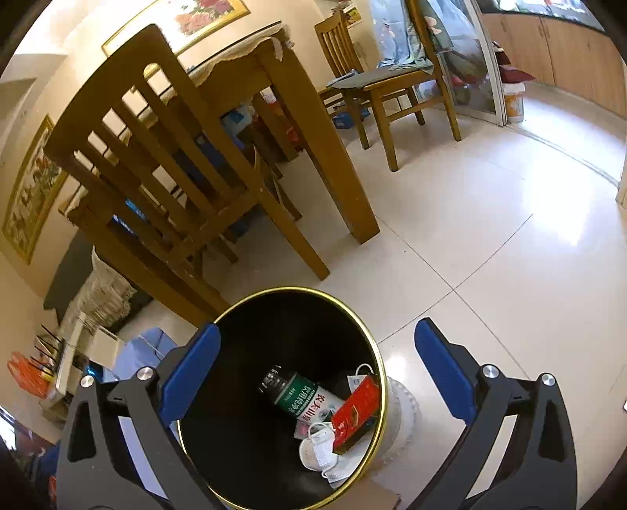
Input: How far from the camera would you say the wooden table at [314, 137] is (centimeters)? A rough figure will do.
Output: ~59 cm
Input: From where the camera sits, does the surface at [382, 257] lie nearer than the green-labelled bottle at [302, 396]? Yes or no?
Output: No
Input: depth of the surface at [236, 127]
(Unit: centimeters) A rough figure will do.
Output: ~122 cm
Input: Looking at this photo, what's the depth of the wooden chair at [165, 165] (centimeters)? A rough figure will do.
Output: ~46 cm
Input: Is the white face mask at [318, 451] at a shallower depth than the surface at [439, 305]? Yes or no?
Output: Yes
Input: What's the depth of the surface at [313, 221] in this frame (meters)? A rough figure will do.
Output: ~1.09 m
